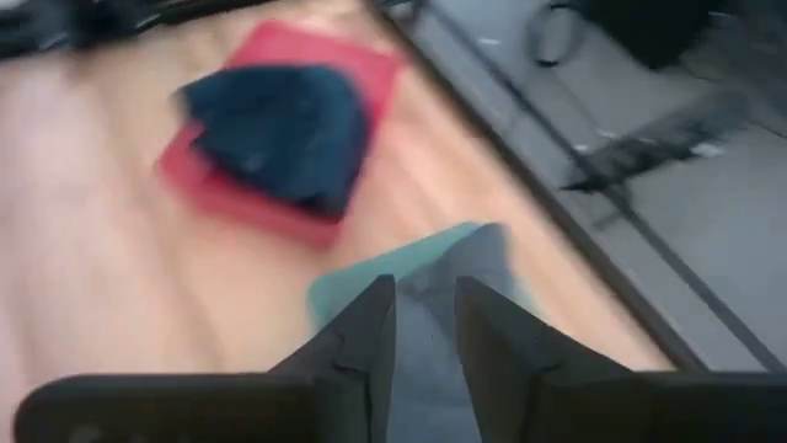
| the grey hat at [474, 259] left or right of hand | Right. |
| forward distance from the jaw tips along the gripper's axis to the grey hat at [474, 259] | 23 cm. |
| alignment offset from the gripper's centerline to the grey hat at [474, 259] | 6 cm right; 10 cm down. |
